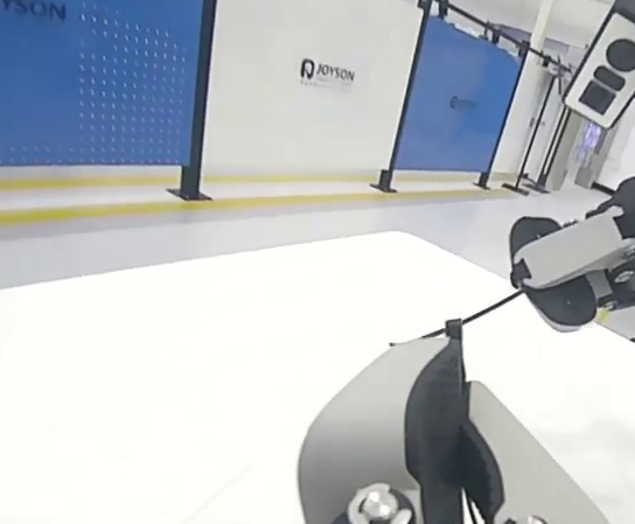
Input: How far into the scene is the spot at pixel 495,442, counting from the camera? Answer in a sentence.
Output: That's 10.6 cm.
Input: What depth does the camera see the spot at pixel 432,423 at? Tell me briefly.
Output: 11.2 cm, roughly.
Input: Between the spot at pixel 495,442 and the spot at pixel 432,423, what's the distance? Tell me briefly.
Output: roughly 1.4 cm
Input: Pick the farther one: the spot at pixel 423,117 or the spot at pixel 61,390. Answer in a sentence.
Output: The spot at pixel 423,117 is further away.
Input: If I'm looking through this camera, how far away is the spot at pixel 508,430? Tell me briefly.
Output: Maybe 11.1 cm.
